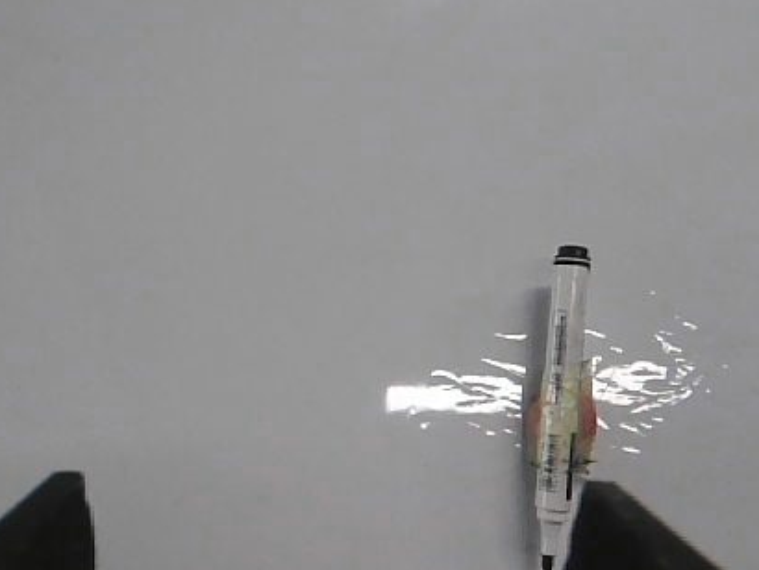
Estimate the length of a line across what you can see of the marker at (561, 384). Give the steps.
Physical span: about 13.7 cm
Edges: (552, 567), (568, 245)
Span in the image = sqrt((568 - 552)^2 + (567 - 245)^2) = 322 px
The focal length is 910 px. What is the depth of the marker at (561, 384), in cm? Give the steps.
Distance from the camera = focal length * physical span / span in the image = 910 * 13.7 / 322 = 38.7 cm
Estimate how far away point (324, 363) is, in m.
0.411
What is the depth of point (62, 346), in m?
0.412
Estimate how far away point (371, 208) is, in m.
0.424
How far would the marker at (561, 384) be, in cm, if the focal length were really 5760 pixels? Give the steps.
Distance from the camera = focal length * physical span / span in the image = 5760 * 13.7 / 322 = 245.1 cm
